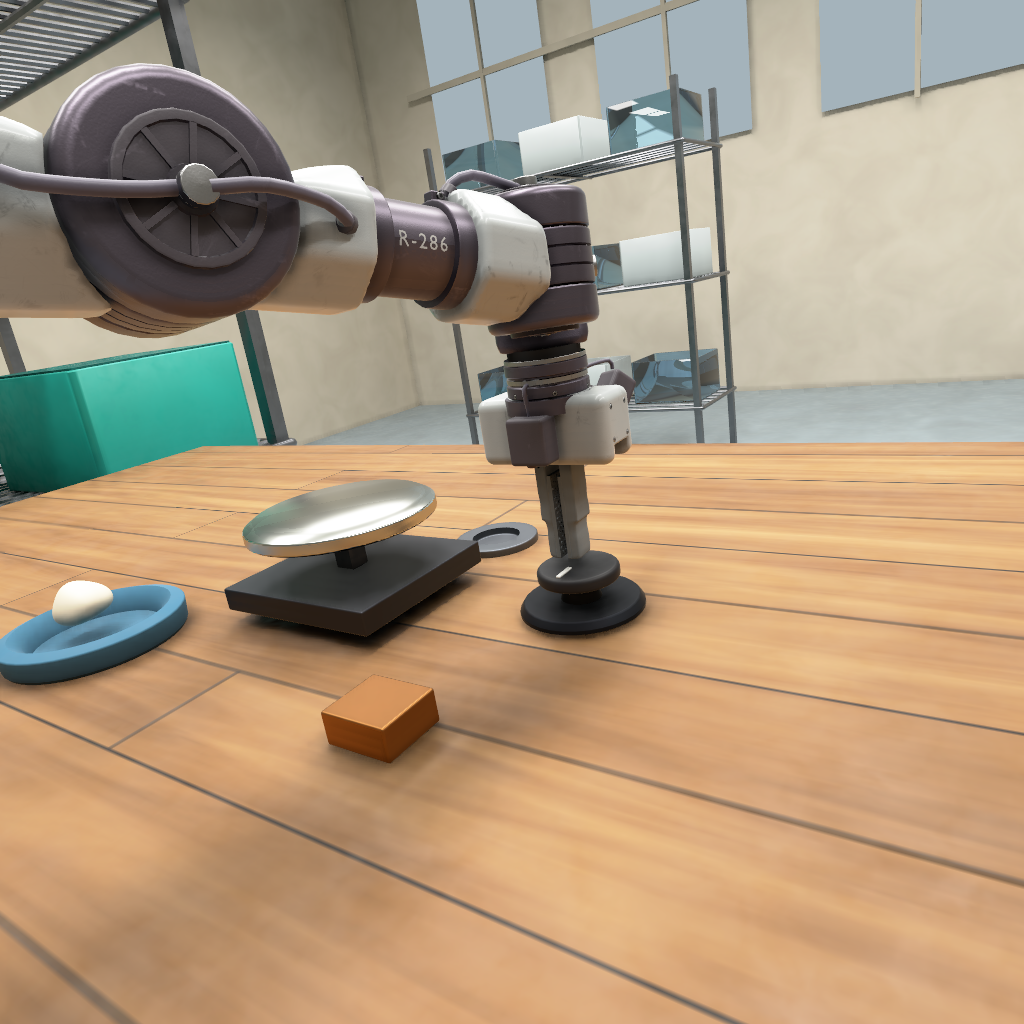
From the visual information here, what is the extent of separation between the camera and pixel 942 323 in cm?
483.9

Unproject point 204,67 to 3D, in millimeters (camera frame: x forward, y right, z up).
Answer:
(5428, -2252, 3255)

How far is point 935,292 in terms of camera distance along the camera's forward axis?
189.15 inches

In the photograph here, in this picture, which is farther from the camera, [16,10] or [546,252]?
[16,10]

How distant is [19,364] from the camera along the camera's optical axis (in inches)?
115.51

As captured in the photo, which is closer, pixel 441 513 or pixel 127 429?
pixel 441 513

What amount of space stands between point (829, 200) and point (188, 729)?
5499 mm

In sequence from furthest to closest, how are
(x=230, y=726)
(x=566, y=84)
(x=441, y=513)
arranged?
(x=566, y=84) > (x=441, y=513) > (x=230, y=726)

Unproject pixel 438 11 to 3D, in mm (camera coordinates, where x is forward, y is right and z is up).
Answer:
(6007, -596, 4056)

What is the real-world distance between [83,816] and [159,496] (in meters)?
0.95

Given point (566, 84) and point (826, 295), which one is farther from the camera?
point (566, 84)

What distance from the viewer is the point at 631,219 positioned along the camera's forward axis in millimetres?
5733

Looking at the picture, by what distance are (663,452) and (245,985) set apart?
2.854 feet

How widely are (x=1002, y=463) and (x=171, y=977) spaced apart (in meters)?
0.87

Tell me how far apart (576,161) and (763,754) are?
3.75 meters

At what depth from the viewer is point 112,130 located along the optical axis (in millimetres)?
275

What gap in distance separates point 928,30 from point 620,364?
2770 millimetres

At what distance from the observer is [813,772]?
38.7 cm

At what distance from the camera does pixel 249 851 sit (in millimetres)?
394

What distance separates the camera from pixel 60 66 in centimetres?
220.7

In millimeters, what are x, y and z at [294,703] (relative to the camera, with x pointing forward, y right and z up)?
(536, -157, -139)

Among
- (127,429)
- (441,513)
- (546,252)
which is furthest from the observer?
(127,429)

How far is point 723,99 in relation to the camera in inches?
200.14
